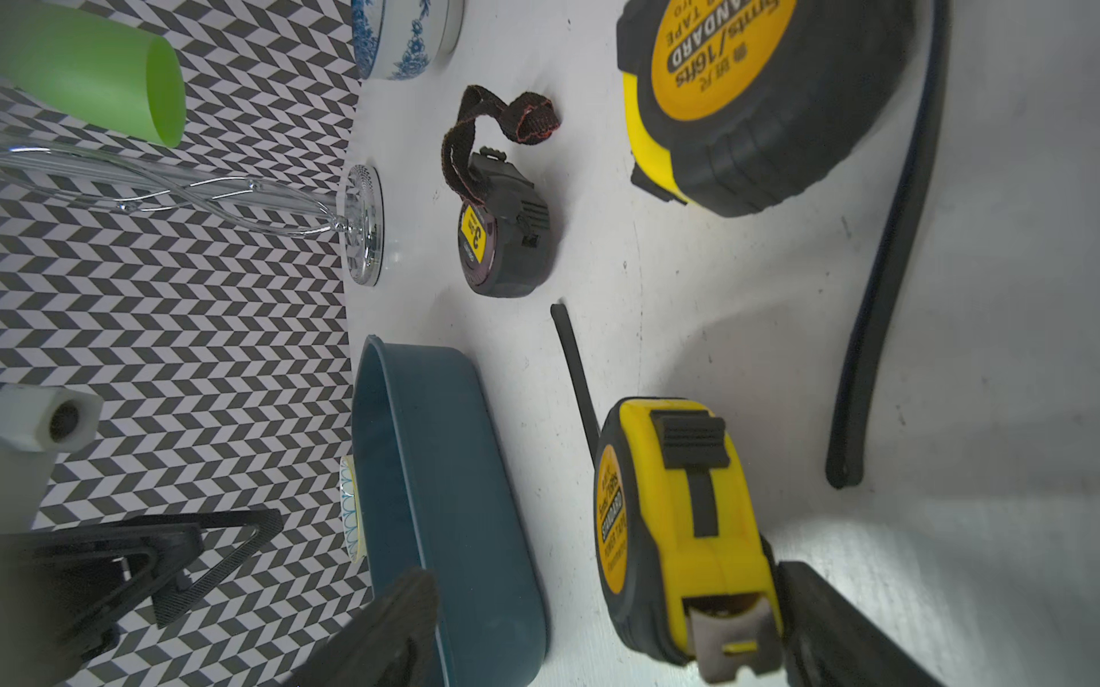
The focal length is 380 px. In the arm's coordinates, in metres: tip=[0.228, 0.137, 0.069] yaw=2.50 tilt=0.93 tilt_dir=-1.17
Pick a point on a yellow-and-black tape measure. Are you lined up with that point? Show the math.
Yellow-and-black tape measure: pixel (685, 536)
Going straight down, the gripper lands at: (721, 512)
Offset right in the picture ≈ 0.020 m, after correcting for the viewing angle (in raw pixels, the point is left of the landing spot)
Offset up in the picture ≈ 0.016 m, after correcting for the viewing angle (in raw pixels, the point is below the landing spot)
Picture right, in the arm's axes = (cos(yaw), sin(yaw)) = (cos(2.50), sin(2.50)) = (-0.801, 0.598)
Picture up, in the arm's axes = (-sin(yaw), cos(yaw)) = (-0.598, -0.801)
Move = offset right · picture right + offset up · picture up = 0.020 · (-0.801, 0.598) + 0.016 · (-0.598, -0.801) = (-0.026, -0.001) m
Goal = tip + move = (0.228, 0.137) + (-0.026, -0.001) = (0.202, 0.136) m
Length of the move = √((-0.026)² + (-0.001)²) = 0.026 m
Lined up (within 0.02 m)? 0.026 ≥ 0.02, so no
